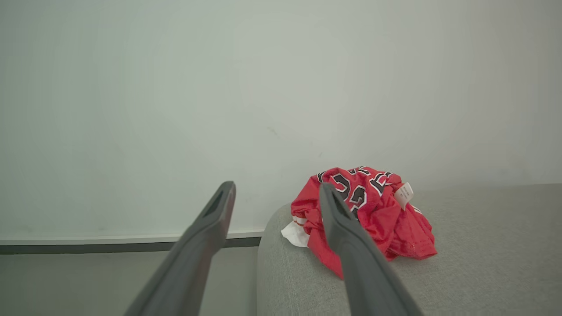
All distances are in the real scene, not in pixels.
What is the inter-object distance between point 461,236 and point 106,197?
0.865m

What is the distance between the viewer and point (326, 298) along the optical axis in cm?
24.9

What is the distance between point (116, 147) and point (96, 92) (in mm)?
146

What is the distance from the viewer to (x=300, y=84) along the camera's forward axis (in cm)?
57.0

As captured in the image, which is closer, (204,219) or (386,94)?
(204,219)

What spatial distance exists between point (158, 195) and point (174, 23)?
468 millimetres

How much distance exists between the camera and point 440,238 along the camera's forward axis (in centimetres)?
30.3

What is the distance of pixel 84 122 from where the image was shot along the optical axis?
0.551 m

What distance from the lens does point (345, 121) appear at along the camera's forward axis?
2.049 feet

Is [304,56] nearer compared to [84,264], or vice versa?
[304,56]

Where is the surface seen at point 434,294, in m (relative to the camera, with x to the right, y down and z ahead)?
(0.170, 0.131, 0.230)

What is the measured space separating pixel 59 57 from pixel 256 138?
20.16 inches

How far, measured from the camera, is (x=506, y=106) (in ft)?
2.127

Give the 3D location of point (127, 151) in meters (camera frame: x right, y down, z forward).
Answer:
(-0.429, -0.067, 0.596)

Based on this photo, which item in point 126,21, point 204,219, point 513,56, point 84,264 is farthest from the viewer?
point 84,264

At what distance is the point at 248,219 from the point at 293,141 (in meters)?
0.308

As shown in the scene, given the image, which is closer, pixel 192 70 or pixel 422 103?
pixel 192 70

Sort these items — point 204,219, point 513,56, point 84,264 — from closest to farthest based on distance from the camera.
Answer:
point 204,219 → point 513,56 → point 84,264

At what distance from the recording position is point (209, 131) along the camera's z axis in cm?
59.8

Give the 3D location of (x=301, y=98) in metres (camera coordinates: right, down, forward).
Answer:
(0.058, -0.210, 0.585)

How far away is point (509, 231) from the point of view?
0.304 meters

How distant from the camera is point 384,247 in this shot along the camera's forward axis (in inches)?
9.86

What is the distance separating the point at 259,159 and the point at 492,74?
29.07 inches
